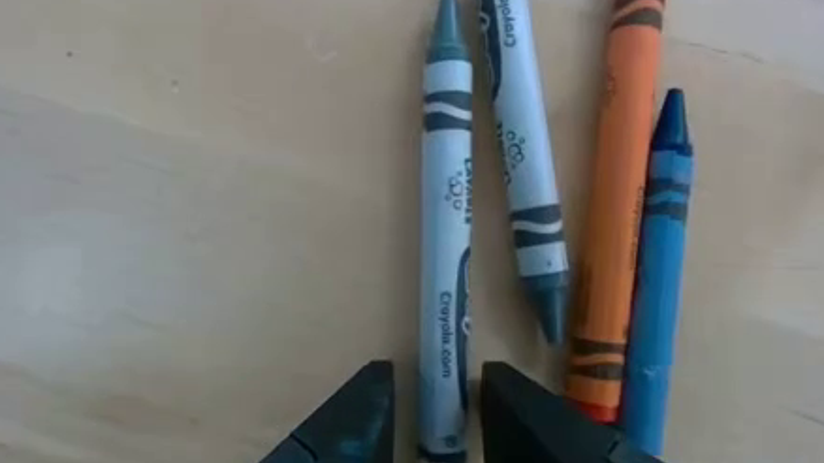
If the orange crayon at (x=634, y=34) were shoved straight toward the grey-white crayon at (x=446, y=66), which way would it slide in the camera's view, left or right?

left

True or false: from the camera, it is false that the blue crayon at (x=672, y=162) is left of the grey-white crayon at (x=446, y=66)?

true

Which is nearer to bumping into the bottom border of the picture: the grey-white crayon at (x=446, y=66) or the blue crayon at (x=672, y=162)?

the blue crayon

